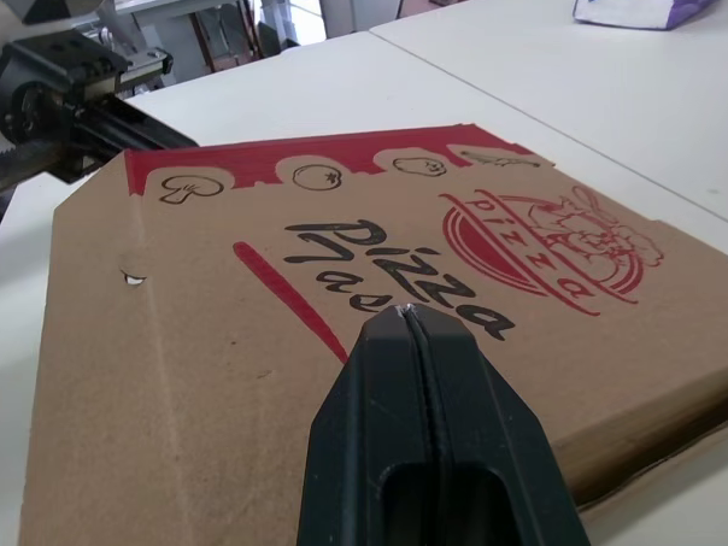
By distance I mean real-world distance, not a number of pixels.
Prompt: Please compute the straight-line distance between the spot at pixel (659, 363) and the spot at pixel (154, 228).
Response: The Euclidean distance from the spot at pixel (659, 363) to the spot at pixel (154, 228) measures 15.7 centimeters.

Prompt: Between the spot at pixel (445, 334) and the spot at pixel (31, 481), how far is it?
Response: Straight-line distance, the spot at pixel (31, 481) to the spot at pixel (445, 334): 8.9 centimeters.

Prompt: For this image, determine the depth of the spot at pixel (91, 471).
Response: Looking through the camera, the spot at pixel (91, 471) is about 9.4 centimeters away.

